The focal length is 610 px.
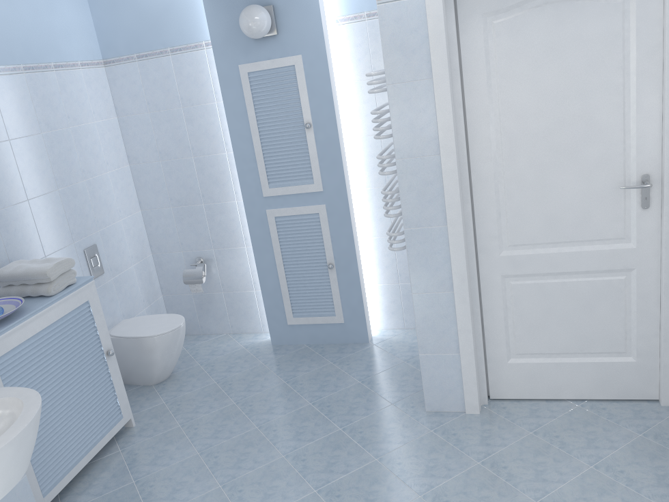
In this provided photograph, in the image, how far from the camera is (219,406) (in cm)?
354

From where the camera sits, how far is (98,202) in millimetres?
3928

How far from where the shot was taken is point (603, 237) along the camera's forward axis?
109 inches

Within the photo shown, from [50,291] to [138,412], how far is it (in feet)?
3.42

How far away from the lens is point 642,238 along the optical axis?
2729 mm

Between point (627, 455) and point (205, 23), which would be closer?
point (627, 455)

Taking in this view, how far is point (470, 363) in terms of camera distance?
2998 mm

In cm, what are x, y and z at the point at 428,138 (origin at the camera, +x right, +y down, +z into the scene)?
(42, -50, 271)

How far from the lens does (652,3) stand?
243cm

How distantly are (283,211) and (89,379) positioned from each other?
1.51 metres

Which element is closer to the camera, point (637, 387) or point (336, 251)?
point (637, 387)

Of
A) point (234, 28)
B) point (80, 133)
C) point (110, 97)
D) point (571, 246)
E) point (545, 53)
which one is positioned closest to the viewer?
point (545, 53)

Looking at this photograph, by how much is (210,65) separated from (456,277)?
2.16 metres

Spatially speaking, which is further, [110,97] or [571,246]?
[110,97]

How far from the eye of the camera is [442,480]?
2.65 meters

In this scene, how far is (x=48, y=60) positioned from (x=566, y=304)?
3199 millimetres

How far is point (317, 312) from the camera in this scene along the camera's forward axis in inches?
160

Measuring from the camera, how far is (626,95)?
2570mm

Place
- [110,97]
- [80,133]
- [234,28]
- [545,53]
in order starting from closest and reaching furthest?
[545,53]
[234,28]
[80,133]
[110,97]

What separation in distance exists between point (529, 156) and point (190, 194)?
2.40 meters

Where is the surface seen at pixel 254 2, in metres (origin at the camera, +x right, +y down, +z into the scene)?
(-0.46, -1.43, 3.50)

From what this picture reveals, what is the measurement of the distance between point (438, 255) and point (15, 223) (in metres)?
2.25

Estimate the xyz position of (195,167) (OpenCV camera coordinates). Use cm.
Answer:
(-95, -57, 415)
